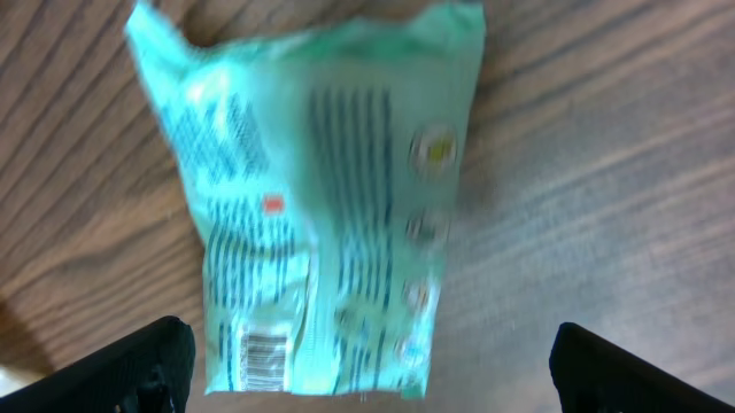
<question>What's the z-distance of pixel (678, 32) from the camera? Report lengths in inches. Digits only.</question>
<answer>3.6</answer>
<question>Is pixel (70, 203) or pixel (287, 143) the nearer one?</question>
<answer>pixel (287, 143)</answer>
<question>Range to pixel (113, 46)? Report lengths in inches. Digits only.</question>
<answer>4.2</answer>
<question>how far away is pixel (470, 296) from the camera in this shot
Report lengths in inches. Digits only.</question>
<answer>5.3</answer>
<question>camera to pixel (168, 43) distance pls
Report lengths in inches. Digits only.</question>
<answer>3.1</answer>
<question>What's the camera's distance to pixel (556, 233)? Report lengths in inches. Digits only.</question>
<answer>4.7</answer>
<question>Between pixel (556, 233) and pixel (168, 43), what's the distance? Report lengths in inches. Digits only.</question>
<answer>4.7</answer>
